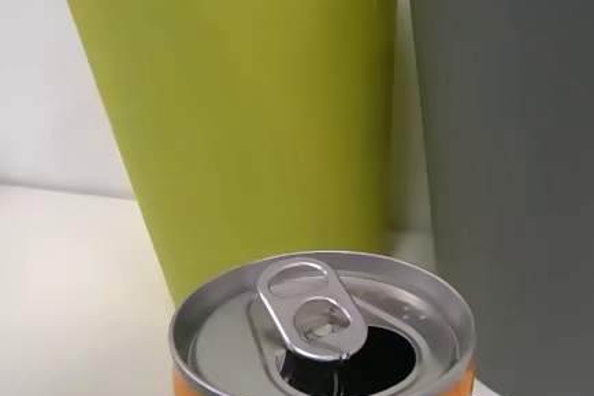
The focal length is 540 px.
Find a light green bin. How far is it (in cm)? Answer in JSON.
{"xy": [233, 93], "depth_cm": 26.3}
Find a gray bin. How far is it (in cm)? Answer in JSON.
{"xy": [534, 34], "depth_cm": 18.4}
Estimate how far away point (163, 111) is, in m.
0.27
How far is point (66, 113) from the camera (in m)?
0.59
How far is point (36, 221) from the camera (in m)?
0.57
